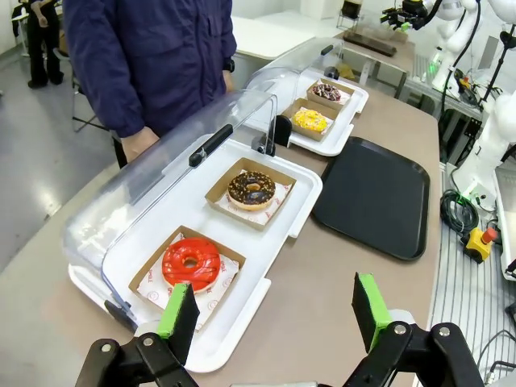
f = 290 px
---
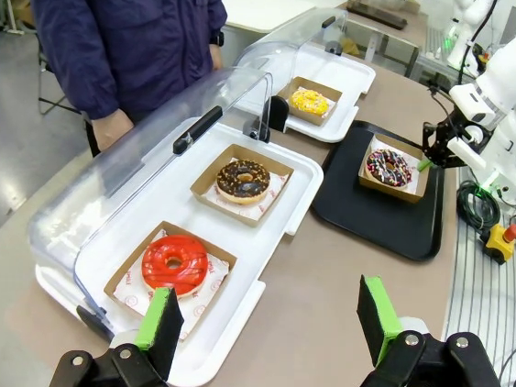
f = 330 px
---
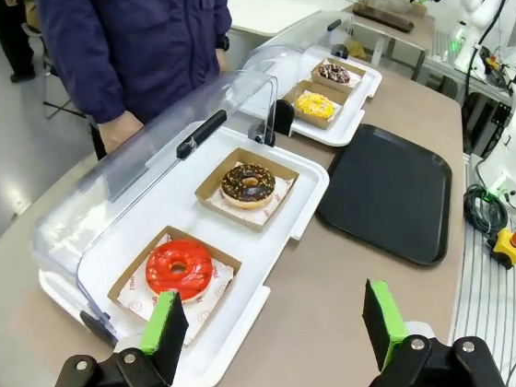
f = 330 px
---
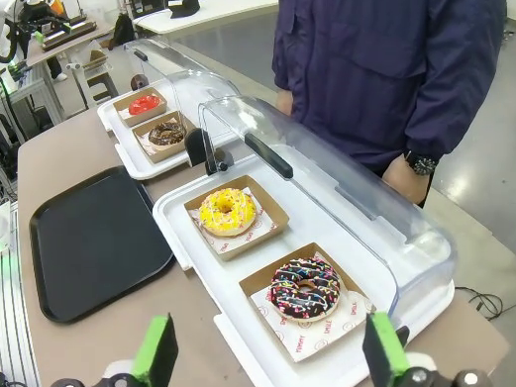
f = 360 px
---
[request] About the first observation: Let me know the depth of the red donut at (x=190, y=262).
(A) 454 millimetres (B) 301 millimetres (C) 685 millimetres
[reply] A
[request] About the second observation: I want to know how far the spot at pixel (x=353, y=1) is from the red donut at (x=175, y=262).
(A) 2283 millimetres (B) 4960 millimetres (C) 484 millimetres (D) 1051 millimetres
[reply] A
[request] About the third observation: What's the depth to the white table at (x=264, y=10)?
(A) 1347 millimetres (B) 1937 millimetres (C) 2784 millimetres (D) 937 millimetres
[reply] A
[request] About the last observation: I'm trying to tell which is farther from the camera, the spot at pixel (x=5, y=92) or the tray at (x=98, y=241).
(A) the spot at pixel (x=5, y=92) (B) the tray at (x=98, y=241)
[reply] A
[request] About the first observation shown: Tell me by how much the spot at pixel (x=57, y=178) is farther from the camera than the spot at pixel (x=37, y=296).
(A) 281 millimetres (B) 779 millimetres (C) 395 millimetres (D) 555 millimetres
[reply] D
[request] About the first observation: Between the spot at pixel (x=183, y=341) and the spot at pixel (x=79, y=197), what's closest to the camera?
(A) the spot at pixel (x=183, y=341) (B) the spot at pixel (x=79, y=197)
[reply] A
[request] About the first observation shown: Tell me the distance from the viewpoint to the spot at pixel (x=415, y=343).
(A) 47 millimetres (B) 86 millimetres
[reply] B
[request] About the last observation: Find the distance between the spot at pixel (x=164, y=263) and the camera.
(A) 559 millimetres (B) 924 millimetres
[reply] A
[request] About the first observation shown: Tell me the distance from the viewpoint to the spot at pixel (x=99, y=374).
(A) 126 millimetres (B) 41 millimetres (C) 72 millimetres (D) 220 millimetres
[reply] C
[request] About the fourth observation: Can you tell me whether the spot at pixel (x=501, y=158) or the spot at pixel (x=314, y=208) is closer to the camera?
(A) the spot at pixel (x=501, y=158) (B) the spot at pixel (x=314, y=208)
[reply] B
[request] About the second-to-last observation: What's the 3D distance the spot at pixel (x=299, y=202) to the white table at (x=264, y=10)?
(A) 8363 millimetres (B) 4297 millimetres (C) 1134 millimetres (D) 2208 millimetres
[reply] C
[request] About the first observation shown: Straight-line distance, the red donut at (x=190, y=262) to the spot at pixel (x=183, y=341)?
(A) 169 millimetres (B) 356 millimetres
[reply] B
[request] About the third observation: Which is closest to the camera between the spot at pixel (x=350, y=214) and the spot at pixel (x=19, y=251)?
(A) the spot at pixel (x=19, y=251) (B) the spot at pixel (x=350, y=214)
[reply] B
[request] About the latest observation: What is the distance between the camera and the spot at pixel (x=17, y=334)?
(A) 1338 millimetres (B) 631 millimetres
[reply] B
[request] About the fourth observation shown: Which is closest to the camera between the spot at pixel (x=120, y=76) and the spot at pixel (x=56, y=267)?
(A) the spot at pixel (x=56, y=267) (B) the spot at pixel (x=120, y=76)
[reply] A
